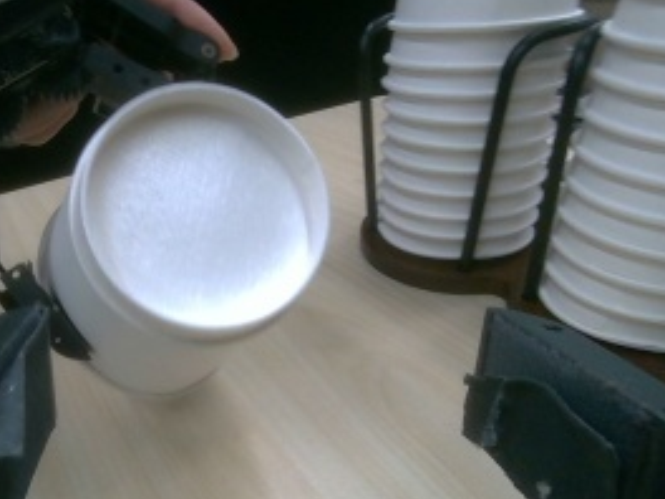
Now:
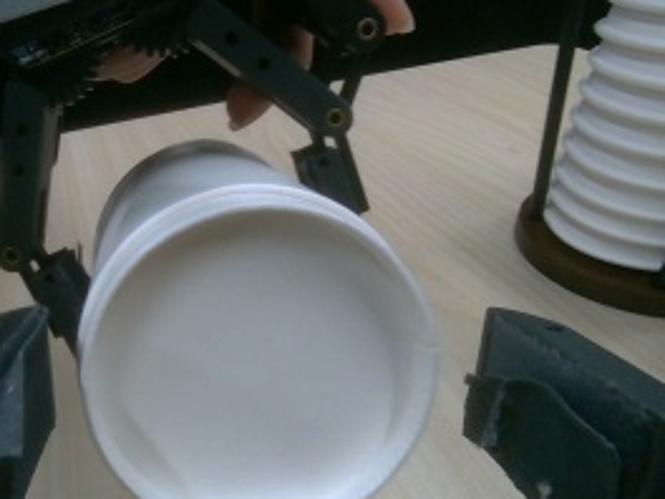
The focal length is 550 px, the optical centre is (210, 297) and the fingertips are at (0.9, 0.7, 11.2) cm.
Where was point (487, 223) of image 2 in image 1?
[339, 240]
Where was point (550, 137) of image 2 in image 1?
[369, 170]
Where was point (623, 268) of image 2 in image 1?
[436, 260]
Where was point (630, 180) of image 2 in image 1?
[427, 191]
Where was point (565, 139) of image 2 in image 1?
[380, 167]
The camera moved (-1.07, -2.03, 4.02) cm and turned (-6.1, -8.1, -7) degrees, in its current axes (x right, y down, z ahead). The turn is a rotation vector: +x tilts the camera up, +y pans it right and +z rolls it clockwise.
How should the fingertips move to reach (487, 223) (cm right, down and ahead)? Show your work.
In image 1: (339, 240)
Lens distortion: small
Without the rotation = (339, 240) rotated by (6.1, 8.1, 7) degrees = (437, 198)
Disparity in x = 437 - 487 = -50 px
Pixels from centre = 437 - 210 = 227 px
Depth = (focal length · move right - pixels from centre · move ahead) / disparity = (550 · (-1.07) - 227 · 4.02) / (-50) = (-588.5 - 912.54) / (-50) = -1501.04 / (-50) = 30.0 cm
Right of the camera = (x - centre x) · depth / focal length = (487 - 210) · 30.0 / 550 = 15.1 cm
Down from the camera = (y - centre y) · depth / focal length = (223 - 297) · 30.0 / 550 = -4.0 cm
From the fingertips = (right, down, depth) - fingertips = (15.1, -4.0, 30.0) - (0.9, 0.7, 11.2) = (14.2, -4.7, 18.8) cm
Between the fingers? no
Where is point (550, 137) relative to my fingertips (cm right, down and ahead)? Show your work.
In image 1: (369, 170)
Lens distortion: small
Without the rotation = (369, 170) rotated by (6.1, 8.1, 7) degrees = (483, 125)
Disparity in x = 483 - 550 = -67 px
Pixels from centre = 483 - 210 = 273 px
Depth = (focal length · move right - pixels from centre · move ahead) / disparity = (550 · (-1.07) - 273 · 4.02) / (-67) = (-588.5 - 1097.46) / (-67) = -1685.96 / (-67) = 25.2 cm
Right of the camera = (x - centre x) · depth / focal length = (550 - 210) · 25.2 / 550 = 15.6 cm
Down from the camera = (y - centre y) · depth / focal length = (137 - 297) · 25.2 / 550 = -7.3 cm
From the fingertips = (right, down, depth) - fingertips = (15.6, -7.3, 25.2) - (0.9, 0.7, 11.2) = (14.7, -8.0, 14.0) cm
Between the fingers? no
